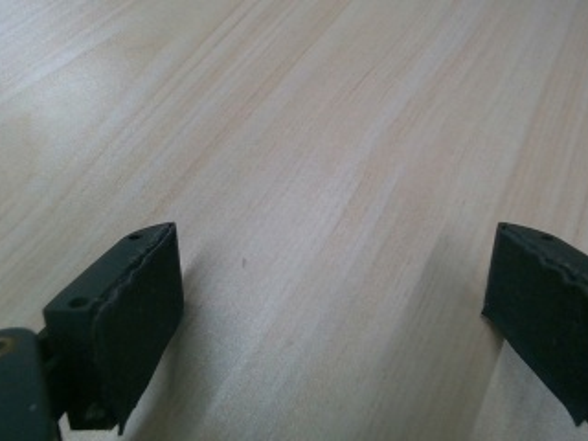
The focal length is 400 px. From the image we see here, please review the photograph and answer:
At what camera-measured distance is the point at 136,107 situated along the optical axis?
0.447 feet

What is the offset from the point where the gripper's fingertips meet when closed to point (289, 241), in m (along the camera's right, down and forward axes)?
(-0.012, 0.000, 0.000)

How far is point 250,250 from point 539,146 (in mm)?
100

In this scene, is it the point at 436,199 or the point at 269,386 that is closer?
the point at 269,386

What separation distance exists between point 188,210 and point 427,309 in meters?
0.07

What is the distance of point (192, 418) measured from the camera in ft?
0.30

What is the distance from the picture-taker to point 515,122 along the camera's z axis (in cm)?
13.5

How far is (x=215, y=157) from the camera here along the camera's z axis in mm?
127

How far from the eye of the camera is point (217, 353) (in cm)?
9.8

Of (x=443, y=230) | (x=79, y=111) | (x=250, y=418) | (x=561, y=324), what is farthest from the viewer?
(x=79, y=111)

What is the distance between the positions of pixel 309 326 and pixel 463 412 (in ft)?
0.13

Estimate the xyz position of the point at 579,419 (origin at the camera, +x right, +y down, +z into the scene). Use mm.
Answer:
(47, 33, 65)

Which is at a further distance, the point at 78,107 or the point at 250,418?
the point at 78,107

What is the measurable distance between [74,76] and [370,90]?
0.351 ft

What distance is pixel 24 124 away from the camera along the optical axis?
0.434 ft

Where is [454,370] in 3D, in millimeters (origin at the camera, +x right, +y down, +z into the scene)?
(39, 37, 97)

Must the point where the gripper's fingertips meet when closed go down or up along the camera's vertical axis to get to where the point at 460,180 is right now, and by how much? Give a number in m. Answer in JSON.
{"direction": "up", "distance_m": 0.019}

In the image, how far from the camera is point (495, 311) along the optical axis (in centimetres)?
9.7

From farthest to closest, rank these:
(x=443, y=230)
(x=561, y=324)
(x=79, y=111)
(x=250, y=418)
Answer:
1. (x=79, y=111)
2. (x=443, y=230)
3. (x=250, y=418)
4. (x=561, y=324)

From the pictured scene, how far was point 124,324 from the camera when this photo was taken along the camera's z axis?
0.213 feet

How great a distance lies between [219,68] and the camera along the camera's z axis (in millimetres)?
146

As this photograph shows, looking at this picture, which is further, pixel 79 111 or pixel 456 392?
pixel 79 111

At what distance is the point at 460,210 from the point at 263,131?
6.7cm

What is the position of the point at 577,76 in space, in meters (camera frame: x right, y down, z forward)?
(0.105, -0.054, 0.146)

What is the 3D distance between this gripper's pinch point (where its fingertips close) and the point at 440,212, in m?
0.03

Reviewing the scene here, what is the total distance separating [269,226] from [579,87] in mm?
125

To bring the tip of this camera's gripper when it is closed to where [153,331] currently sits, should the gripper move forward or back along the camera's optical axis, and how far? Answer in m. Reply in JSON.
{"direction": "back", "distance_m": 0.036}
